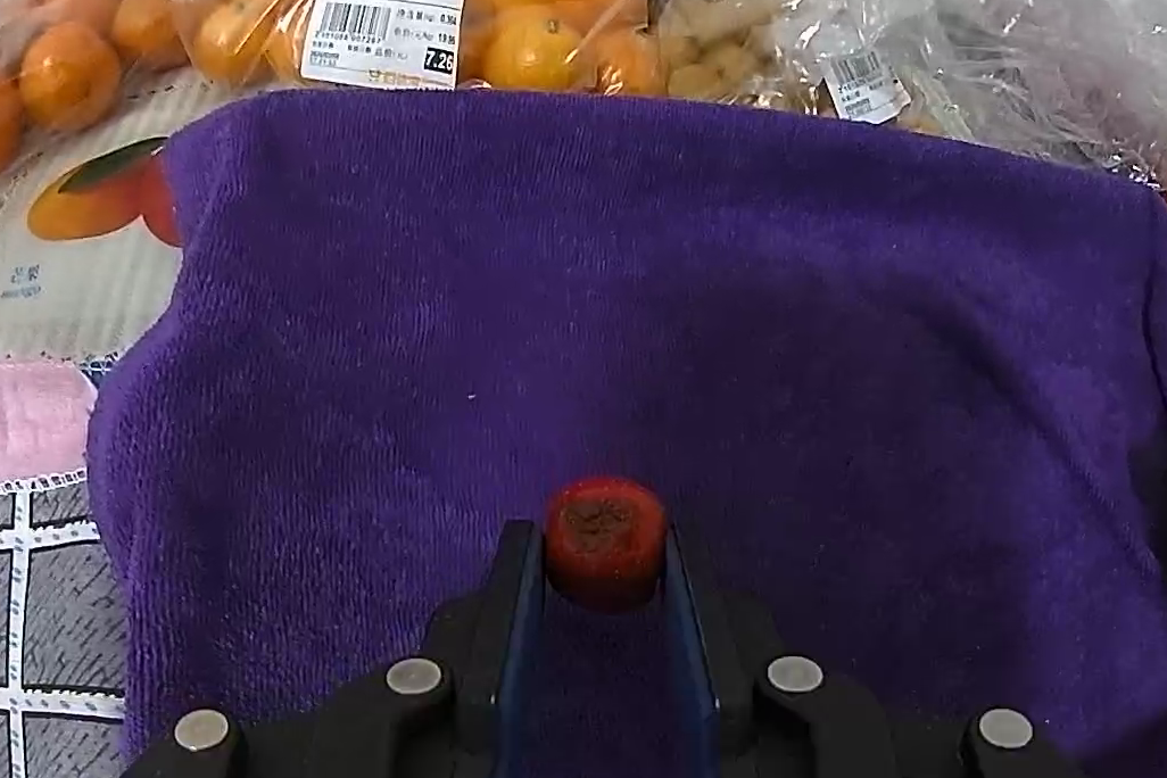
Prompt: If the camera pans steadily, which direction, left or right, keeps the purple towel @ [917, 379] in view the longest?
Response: right

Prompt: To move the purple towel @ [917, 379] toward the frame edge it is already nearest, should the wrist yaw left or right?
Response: left

